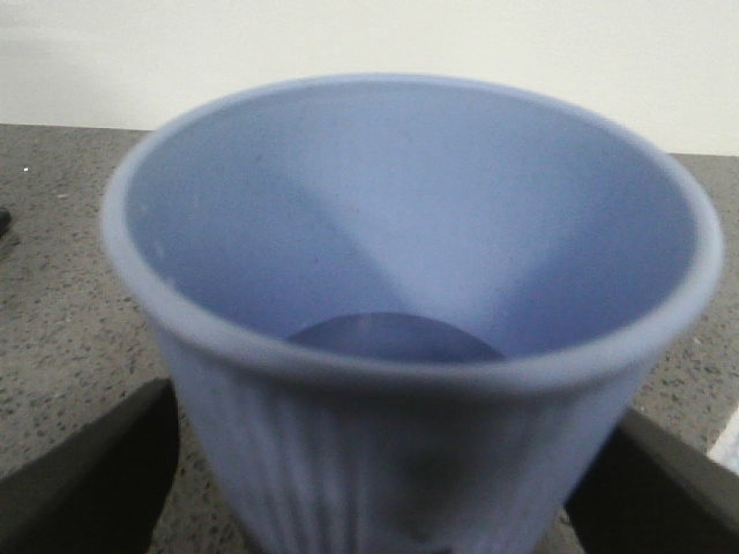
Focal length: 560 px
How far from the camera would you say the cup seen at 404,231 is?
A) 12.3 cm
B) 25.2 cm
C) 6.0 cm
A) 12.3 cm
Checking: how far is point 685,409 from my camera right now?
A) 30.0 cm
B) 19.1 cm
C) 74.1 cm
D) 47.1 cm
B) 19.1 cm
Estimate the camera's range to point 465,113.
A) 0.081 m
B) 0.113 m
B) 0.113 m
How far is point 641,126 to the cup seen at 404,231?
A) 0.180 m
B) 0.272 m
B) 0.272 m
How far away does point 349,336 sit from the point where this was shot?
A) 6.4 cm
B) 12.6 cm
B) 12.6 cm
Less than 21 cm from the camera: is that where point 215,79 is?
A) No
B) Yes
A) No
